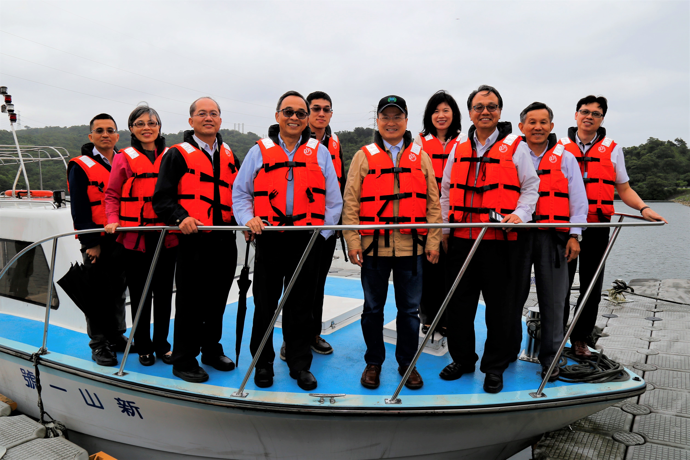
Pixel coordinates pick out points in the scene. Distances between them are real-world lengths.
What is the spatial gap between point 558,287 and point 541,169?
763 millimetres

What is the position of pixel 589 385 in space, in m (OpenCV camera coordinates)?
(1.46, 0.93, 2.38)

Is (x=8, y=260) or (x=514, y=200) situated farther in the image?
(x=8, y=260)

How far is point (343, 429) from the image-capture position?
2.16 m

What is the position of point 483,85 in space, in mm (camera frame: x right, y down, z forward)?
(856, -890, 2457)

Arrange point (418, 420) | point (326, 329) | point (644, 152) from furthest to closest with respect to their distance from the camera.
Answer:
point (644, 152) → point (326, 329) → point (418, 420)

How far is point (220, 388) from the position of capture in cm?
227

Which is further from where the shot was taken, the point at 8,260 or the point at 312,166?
the point at 8,260

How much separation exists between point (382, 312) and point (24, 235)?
11.3 ft

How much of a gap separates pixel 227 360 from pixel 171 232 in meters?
0.92

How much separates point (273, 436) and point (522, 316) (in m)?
3.56

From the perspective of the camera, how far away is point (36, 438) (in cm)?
285

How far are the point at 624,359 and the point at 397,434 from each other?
11.5ft

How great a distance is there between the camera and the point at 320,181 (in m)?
2.37

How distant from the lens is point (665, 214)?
14.1m

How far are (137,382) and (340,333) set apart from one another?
1.52 metres

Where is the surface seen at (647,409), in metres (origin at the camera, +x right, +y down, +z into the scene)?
(2.49, 1.47, 3.27)

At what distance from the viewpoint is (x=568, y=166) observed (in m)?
2.55

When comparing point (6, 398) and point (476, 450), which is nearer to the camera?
point (476, 450)

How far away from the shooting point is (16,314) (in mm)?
3689

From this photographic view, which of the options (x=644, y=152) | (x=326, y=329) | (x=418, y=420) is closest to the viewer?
(x=418, y=420)

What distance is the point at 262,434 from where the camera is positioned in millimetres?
2244

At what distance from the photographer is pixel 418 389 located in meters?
2.34
